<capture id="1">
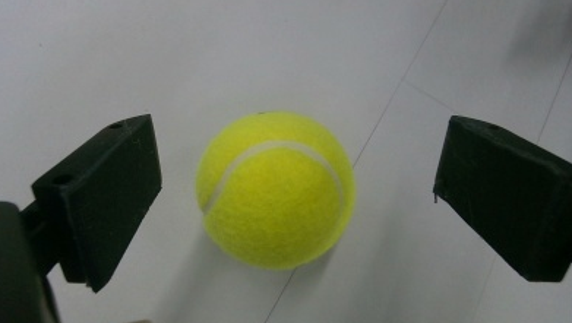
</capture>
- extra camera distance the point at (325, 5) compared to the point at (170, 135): 4.0cm
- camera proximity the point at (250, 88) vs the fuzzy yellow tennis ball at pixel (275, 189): The fuzzy yellow tennis ball at pixel (275, 189)
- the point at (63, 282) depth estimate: 14.4cm
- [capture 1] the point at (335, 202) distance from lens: 11.5cm
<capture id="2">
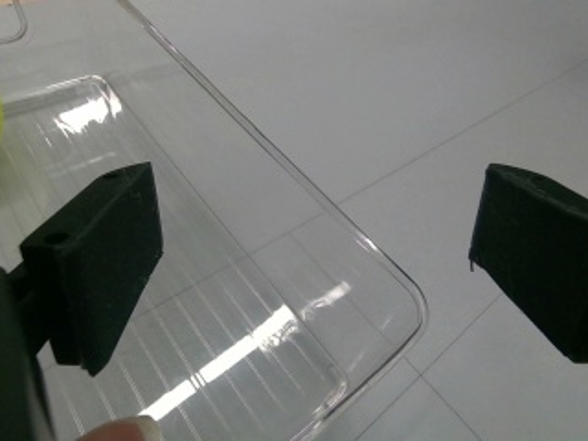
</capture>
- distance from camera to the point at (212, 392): 15.2cm
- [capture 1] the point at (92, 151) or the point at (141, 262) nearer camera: The point at (92, 151)
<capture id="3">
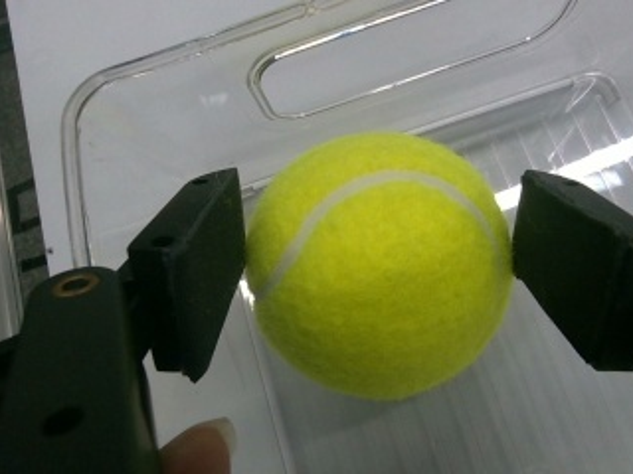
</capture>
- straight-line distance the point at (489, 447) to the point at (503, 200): 7.9cm
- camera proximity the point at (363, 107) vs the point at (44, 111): The point at (363, 107)
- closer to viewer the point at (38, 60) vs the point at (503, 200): The point at (503, 200)
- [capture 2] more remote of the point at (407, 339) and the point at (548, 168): The point at (548, 168)
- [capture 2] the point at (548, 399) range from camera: 17.1cm
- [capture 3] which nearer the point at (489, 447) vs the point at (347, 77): The point at (489, 447)
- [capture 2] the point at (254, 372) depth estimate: 15.9cm
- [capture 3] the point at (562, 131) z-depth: 14.3cm
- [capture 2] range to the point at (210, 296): 17.7cm
